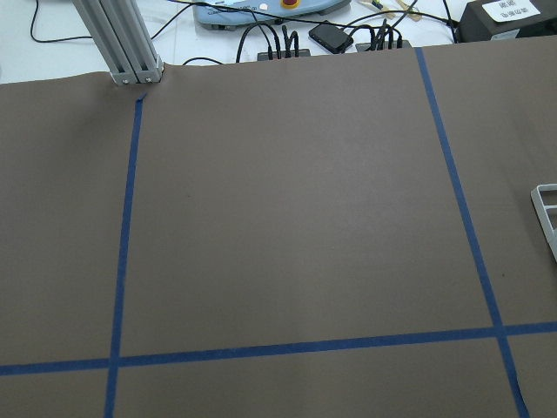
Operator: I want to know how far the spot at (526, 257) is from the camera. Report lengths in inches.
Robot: 17.3 in
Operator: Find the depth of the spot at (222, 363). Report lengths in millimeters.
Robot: 407 mm
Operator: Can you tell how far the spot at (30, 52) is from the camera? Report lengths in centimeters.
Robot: 77.4 cm
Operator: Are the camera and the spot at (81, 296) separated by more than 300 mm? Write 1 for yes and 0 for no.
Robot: 1
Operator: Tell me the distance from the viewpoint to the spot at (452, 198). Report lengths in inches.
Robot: 18.7 in
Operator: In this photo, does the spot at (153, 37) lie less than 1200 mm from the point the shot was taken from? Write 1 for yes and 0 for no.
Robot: 1
